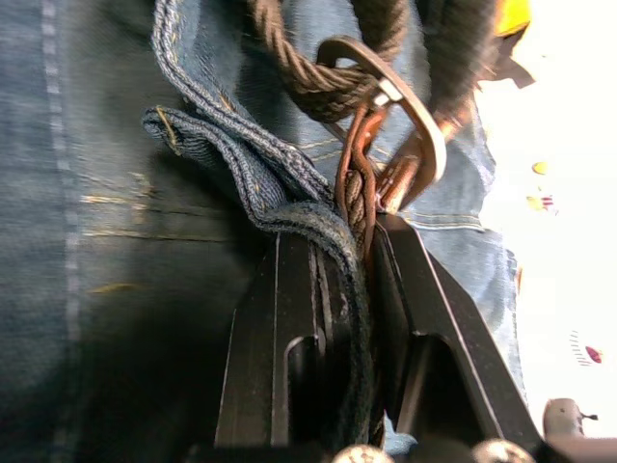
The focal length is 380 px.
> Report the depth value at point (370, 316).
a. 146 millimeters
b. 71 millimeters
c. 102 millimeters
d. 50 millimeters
b
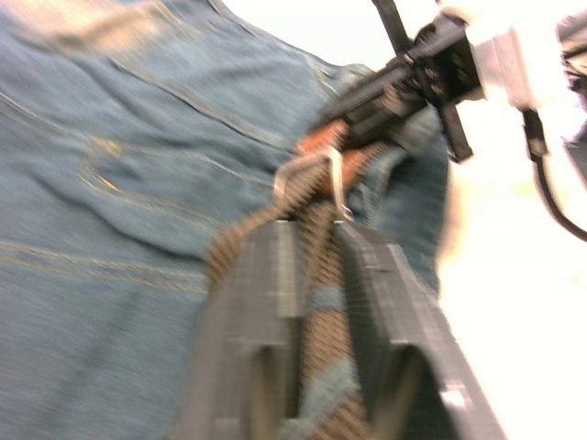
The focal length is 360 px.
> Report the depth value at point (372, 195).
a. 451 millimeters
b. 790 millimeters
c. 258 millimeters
c
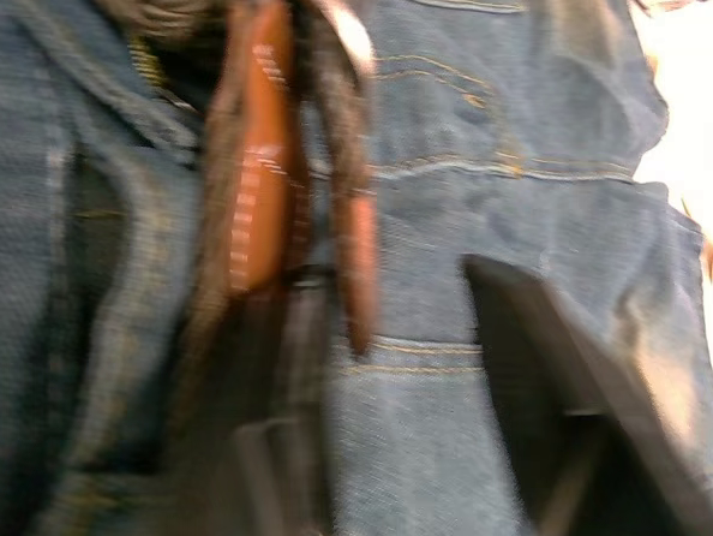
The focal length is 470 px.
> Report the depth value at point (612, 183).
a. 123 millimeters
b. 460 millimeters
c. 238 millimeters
c
